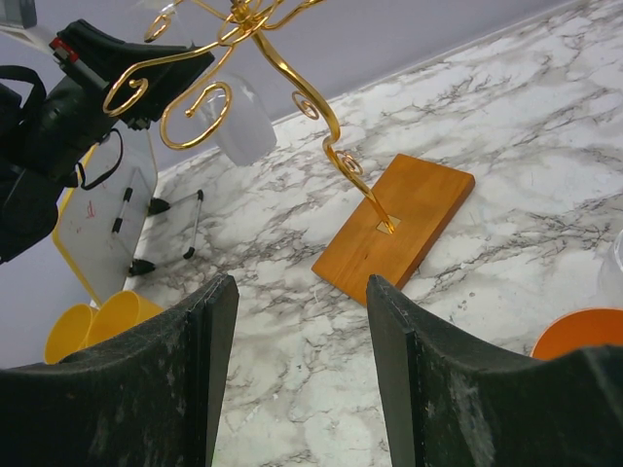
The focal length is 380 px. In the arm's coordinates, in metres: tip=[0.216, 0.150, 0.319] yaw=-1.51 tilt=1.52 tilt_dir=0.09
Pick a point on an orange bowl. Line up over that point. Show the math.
Orange bowl: pixel (594, 326)
Where the gripper would land: (464, 422)
Gap right in the image ≈ 0.110 m
Gap up in the image ≈ 0.016 m
Image right, in the arm's axes = (cos(yaw), sin(yaw)) = (cos(-1.51), sin(-1.51)) = (0.061, -0.998)
Image up, in the arm's axes = (-sin(yaw), cos(yaw)) = (0.998, 0.061)
Move = gap right * image right + gap up * image up = 0.110 * (0.061, -0.998) + 0.016 * (0.998, 0.061) = (0.023, -0.109) m
New position = tip + move = (0.216, 0.150) + (0.023, -0.109) = (0.239, 0.041) m
Distance to move = sqrt(0.023^2 + (-0.109)^2) = 0.111 m
Lined up already (within 0.02 m)? 0.111 >= 0.02, so no
